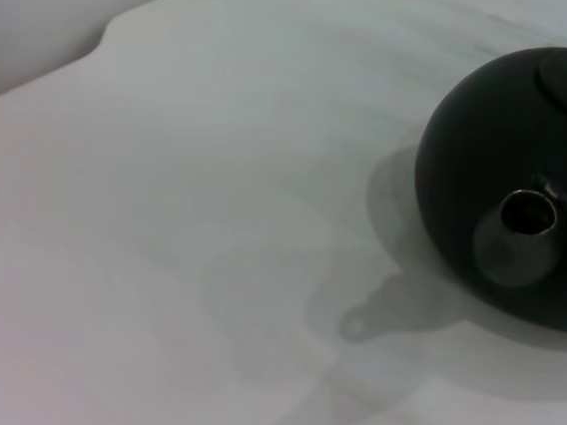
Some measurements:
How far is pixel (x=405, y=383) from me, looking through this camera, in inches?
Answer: 9.1in
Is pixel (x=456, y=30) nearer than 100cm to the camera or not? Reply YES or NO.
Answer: YES
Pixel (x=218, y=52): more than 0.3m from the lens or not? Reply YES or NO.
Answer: YES
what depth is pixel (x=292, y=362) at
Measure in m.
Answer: 0.231m
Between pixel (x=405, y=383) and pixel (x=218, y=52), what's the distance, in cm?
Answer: 24.9cm
